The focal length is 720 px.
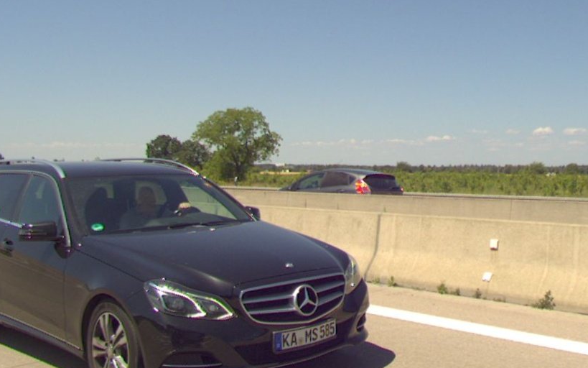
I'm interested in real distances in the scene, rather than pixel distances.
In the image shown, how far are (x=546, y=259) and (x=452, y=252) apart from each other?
3.87 feet

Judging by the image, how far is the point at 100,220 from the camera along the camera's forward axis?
7697 millimetres

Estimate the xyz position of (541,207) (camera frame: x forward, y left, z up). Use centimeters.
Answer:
(961, -345, -33)

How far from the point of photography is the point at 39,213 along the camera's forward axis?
7.71 metres

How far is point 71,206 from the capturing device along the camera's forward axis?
8601mm

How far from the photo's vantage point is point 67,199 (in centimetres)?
873

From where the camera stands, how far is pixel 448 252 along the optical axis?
7983 millimetres

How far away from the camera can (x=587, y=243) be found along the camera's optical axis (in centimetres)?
676

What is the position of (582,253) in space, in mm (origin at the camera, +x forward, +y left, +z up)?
(6788, -2860, -674)

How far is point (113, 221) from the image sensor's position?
776 cm

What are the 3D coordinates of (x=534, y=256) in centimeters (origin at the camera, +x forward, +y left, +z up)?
(719, -250, -74)

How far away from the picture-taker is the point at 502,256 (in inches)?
296

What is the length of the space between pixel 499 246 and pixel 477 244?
0.90ft

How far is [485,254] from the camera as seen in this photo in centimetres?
760
